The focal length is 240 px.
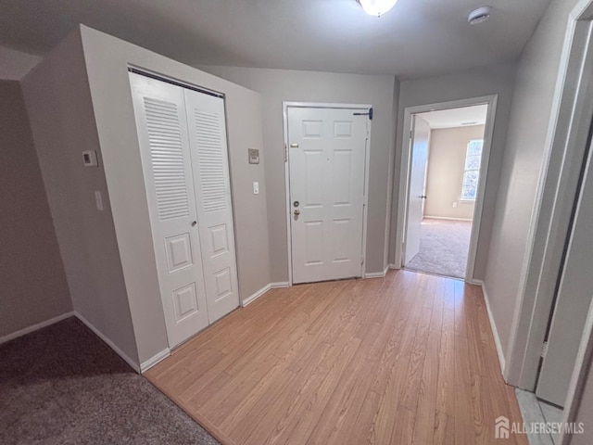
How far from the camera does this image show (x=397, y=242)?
3.18m

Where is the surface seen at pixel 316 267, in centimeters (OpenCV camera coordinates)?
(24, 55, 291)

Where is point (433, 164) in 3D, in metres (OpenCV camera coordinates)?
(3.79, -1.61, 6.57)

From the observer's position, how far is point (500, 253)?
2.07 meters

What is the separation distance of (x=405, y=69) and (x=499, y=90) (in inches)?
38.1

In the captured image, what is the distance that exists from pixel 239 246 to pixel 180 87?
1395 mm

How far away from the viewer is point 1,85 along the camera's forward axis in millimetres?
1863

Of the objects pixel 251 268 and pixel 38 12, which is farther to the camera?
pixel 251 268

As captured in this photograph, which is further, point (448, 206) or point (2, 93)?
point (448, 206)

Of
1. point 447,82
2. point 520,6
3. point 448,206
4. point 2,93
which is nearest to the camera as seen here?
point 520,6

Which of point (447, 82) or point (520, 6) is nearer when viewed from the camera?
point (520, 6)

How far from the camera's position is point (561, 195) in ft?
3.94

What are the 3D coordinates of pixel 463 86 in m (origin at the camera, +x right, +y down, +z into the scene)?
(1.81, -1.47, 2.56)

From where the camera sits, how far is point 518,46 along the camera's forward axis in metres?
2.00

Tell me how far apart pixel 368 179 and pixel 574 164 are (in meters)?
1.72

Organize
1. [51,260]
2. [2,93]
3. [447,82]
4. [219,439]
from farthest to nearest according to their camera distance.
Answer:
[447,82] > [51,260] > [2,93] > [219,439]

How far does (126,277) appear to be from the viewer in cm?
153

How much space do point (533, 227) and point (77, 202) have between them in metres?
2.98

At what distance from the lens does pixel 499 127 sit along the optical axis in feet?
8.05

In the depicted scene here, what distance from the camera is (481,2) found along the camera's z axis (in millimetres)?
1459

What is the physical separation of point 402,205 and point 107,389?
3278mm

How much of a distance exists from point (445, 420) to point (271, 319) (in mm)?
1432

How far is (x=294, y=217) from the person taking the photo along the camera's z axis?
2723 millimetres
